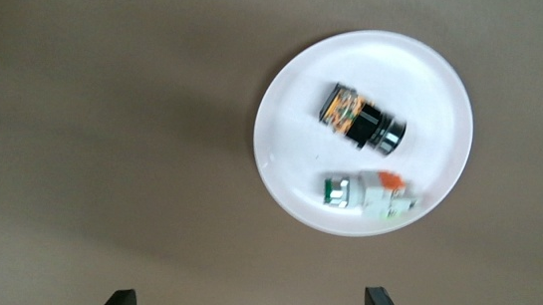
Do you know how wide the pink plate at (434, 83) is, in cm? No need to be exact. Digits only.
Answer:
19
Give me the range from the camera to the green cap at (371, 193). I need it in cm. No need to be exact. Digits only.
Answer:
33
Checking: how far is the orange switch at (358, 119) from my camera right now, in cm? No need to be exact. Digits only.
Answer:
31
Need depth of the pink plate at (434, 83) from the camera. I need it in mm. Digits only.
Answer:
315
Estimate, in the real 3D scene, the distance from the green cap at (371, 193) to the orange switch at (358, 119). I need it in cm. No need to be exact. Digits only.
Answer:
7
